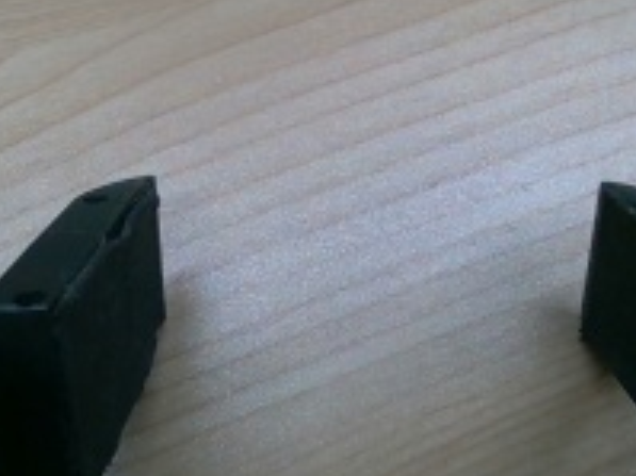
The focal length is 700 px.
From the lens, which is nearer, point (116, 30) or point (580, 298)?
point (580, 298)

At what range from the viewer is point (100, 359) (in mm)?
71

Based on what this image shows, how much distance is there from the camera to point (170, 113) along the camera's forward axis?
0.12 m

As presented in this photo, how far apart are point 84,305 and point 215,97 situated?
66 mm

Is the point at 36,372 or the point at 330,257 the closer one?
the point at 36,372

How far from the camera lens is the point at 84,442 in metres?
0.07

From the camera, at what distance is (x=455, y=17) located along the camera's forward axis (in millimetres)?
134

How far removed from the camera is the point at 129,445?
0.322 feet

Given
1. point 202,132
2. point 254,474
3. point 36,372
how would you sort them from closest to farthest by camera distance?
point 36,372 < point 254,474 < point 202,132

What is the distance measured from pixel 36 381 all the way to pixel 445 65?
0.09m

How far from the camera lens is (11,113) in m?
0.12

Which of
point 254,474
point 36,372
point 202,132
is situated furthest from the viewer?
point 202,132

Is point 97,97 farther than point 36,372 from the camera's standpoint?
Yes

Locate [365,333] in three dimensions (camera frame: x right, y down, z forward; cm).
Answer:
(0.7, 1.4, 10.6)

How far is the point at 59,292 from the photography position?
6.4cm

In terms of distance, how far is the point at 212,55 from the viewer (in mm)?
129

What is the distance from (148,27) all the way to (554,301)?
8.9 cm

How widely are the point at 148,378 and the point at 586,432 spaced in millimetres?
63

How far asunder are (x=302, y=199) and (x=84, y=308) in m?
0.05

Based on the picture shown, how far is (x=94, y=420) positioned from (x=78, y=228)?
0.067 feet

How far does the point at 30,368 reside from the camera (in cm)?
6.3

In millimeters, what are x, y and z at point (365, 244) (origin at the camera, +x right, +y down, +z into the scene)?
(8, 1, 112)

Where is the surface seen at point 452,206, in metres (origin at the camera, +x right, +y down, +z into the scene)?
(0.022, -0.005, 0.116)
